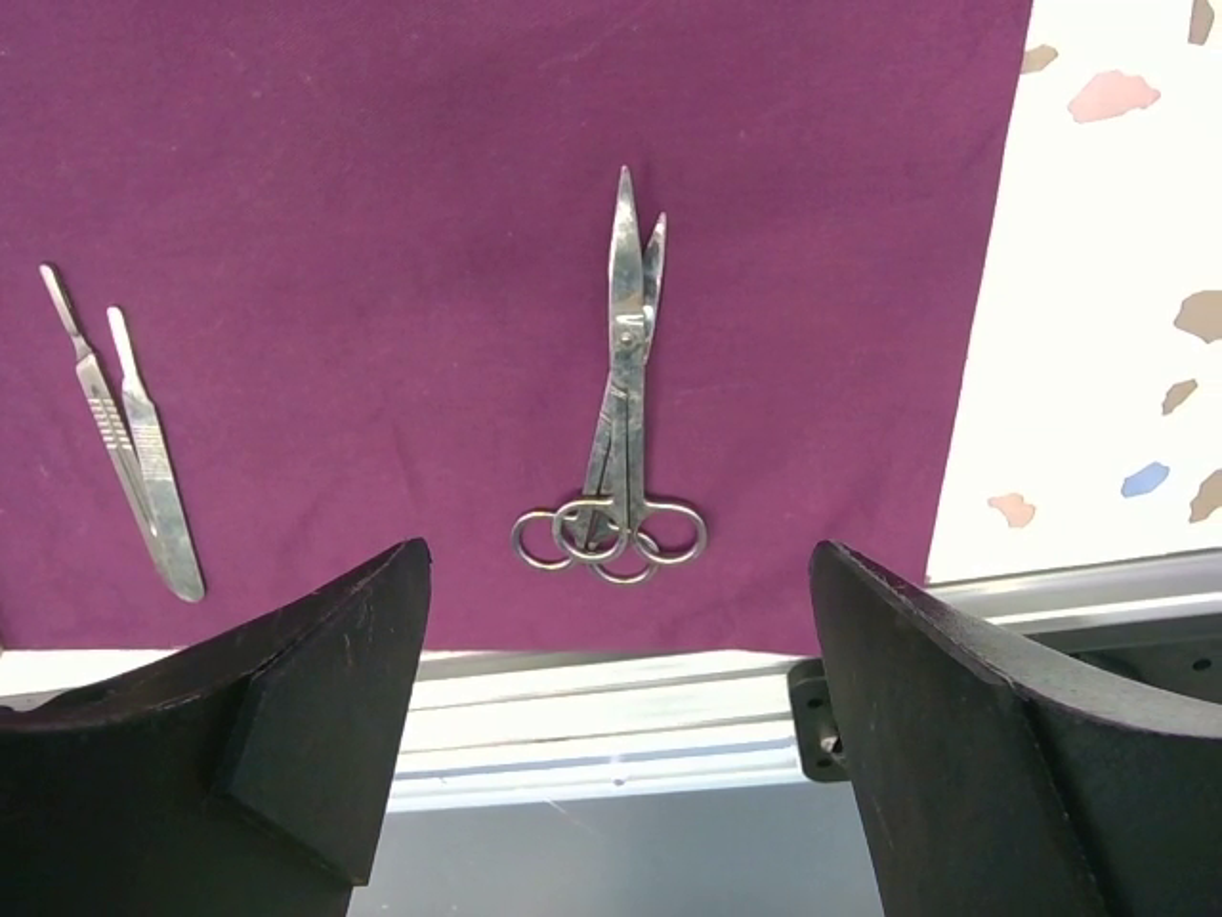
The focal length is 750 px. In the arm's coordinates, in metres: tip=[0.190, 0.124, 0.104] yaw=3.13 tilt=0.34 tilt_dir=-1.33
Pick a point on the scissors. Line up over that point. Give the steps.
Scissors: at (623, 365)
Going straight down, the gripper lands at: (648, 371)
Error right in the image ~ -0.008 m
Error up in the image ~ 0.002 m
Image right, in the arm's axes = (cos(yaw), sin(yaw)) = (cos(3.13), sin(3.13)) = (-1.000, 0.012)
Image up, in the arm's axes = (-sin(yaw), cos(yaw)) = (-0.012, -1.000)
Move = error right * image right + error up * image up = -0.008 * (-1.000, 0.012) + 0.002 * (-0.012, -1.000) = (0.008, -0.002) m
New position = tip + move = (0.190, 0.124) + (0.008, -0.002) = (0.198, 0.122) m
Length of the move = sqrt(0.008**2 + (-0.002)**2) = 0.008 m
Lined up before moving (within 0.02 m)? 0.008 < 0.02, so yes
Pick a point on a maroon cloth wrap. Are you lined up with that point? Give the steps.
Maroon cloth wrap: at (344, 191)
Going straight down, the gripper lands at: (648, 371)
Error right in the image ~ -0.086 m
Error up in the image ~ 0.051 m
Image right, in the arm's axes = (cos(yaw), sin(yaw)) = (cos(3.13), sin(3.13)) = (-1.000, 0.012)
Image up, in the arm's axes = (-sin(yaw), cos(yaw)) = (-0.012, -1.000)
Move = error right * image right + error up * image up = -0.086 * (-1.000, 0.012) + 0.051 * (-0.012, -1.000) = (0.085, -0.052) m
New position = tip + move = (0.190, 0.124) + (0.085, -0.052) = (0.275, 0.072) m
Length of the move = sqrt(0.085**2 + (-0.052)**2) = 0.100 m
Lined up (within 0.02 m)? 0.100 >= 0.02, so no
